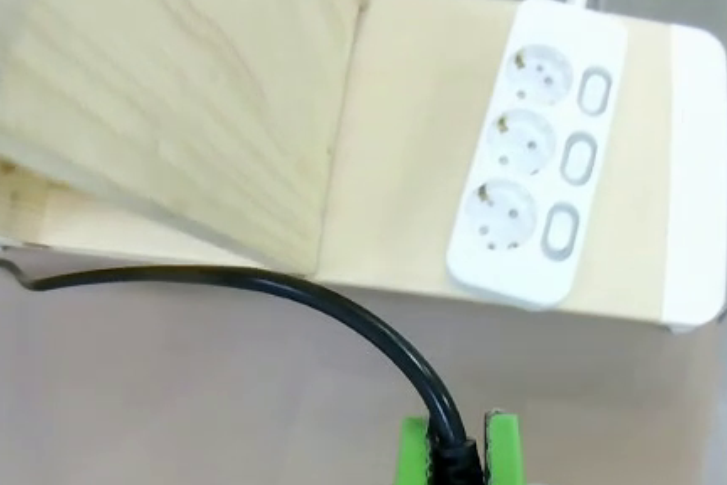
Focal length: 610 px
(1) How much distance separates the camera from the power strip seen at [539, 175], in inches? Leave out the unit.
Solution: 12.6
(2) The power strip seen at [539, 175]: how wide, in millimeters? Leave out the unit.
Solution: 68
